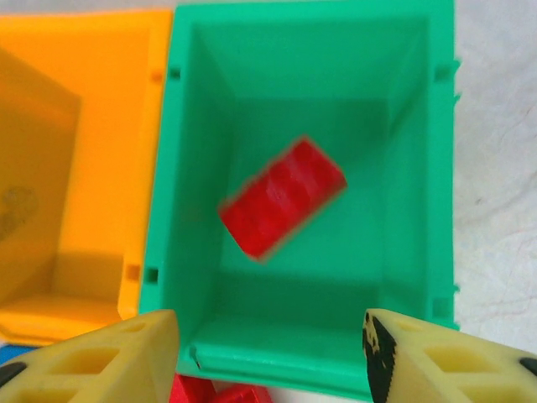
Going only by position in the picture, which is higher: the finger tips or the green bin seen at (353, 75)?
the green bin seen at (353, 75)
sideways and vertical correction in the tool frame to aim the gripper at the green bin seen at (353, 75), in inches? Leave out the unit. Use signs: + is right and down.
1.8, -2.2
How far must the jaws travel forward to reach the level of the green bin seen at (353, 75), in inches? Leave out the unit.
4.9
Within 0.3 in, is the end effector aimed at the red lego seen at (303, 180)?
no
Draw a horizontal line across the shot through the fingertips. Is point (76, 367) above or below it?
below
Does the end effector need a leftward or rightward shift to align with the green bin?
right
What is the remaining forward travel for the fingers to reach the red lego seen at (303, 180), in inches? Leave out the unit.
3.2
